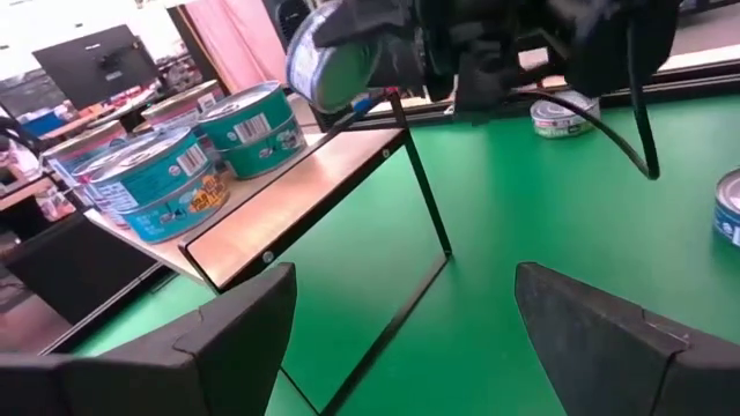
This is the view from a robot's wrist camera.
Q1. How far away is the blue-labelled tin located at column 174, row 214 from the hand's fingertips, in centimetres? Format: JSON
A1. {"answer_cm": 25.0}

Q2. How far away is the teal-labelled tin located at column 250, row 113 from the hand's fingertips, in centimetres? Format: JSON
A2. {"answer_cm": 26.8}

